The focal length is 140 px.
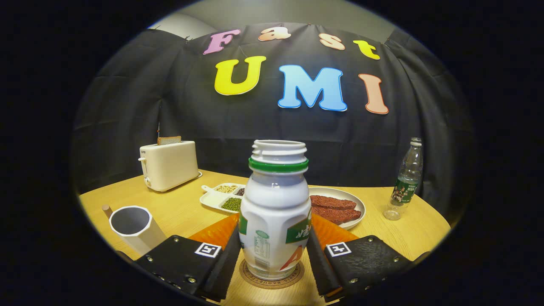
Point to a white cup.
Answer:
(131, 225)

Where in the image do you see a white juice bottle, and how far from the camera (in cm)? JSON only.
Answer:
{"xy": [275, 212], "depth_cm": 8.2}

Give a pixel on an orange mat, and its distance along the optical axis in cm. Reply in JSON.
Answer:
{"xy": [216, 231], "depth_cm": 9.3}

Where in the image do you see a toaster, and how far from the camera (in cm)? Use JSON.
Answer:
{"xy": [169, 165], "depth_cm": 36.7}

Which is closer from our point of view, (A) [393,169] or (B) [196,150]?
(A) [393,169]

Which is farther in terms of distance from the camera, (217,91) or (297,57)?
(217,91)

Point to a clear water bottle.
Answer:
(407, 178)

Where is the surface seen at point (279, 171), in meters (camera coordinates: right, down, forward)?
(0.002, 0.009, 0.083)

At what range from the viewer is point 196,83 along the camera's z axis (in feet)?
2.27

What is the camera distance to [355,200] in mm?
313

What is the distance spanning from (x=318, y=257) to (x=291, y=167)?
73mm

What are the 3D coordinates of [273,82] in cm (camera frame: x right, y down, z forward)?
(-0.6, -44.6, 61.2)

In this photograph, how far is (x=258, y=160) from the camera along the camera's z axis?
86 millimetres

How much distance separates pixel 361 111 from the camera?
22.15 inches

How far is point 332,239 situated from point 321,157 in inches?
23.13

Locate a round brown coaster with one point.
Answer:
(248,278)

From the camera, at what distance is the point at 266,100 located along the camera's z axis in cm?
63.5

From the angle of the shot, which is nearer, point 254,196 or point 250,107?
point 254,196

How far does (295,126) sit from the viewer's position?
24.93 inches

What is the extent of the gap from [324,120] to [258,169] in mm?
612

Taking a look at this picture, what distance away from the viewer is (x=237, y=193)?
0.37m

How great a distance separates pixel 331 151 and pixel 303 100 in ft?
1.01

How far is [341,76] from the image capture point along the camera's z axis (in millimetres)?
547
